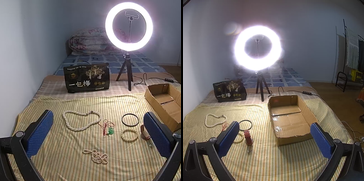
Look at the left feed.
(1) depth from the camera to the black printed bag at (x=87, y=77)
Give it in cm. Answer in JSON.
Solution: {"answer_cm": 56.9}
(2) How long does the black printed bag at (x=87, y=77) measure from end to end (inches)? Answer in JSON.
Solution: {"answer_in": 9.4}
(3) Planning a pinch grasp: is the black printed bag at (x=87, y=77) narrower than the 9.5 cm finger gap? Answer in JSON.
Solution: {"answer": false}
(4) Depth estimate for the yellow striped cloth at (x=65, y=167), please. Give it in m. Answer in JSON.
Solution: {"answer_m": 0.235}
